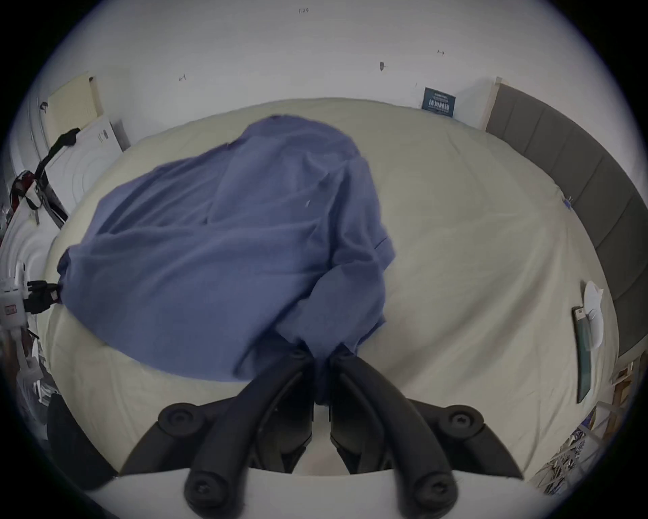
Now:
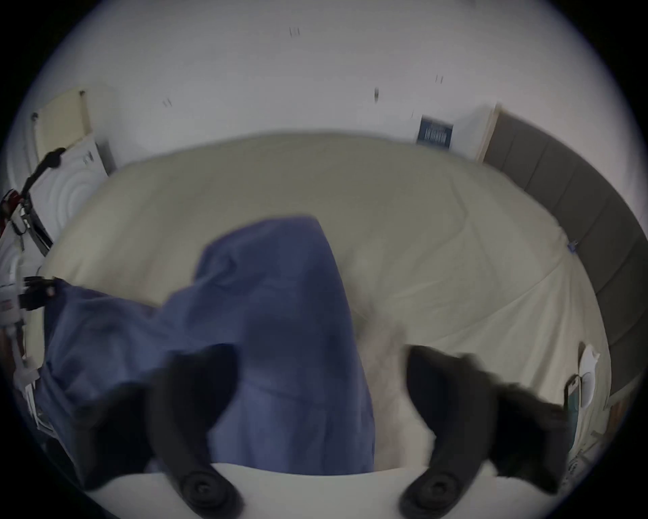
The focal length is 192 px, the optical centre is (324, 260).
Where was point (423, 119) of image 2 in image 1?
[427, 89]
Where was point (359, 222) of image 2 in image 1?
[367, 146]
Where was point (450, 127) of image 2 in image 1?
[452, 98]
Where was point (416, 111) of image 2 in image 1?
[420, 83]
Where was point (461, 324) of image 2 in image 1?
[455, 208]
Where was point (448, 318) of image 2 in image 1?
[442, 202]
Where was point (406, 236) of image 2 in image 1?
[405, 155]
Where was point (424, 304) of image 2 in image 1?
[421, 190]
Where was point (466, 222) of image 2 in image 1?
[458, 157]
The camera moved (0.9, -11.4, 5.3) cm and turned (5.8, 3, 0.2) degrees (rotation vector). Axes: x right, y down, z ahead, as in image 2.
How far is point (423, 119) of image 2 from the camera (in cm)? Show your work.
Same point in image 1: (427, 89)
Lens distortion: too large to triangulate
Estimated depth ≈ 62.9 cm
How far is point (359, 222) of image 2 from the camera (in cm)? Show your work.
Same point in image 1: (367, 146)
Lens distortion: too large to triangulate
Estimated depth ≈ 25.7 cm
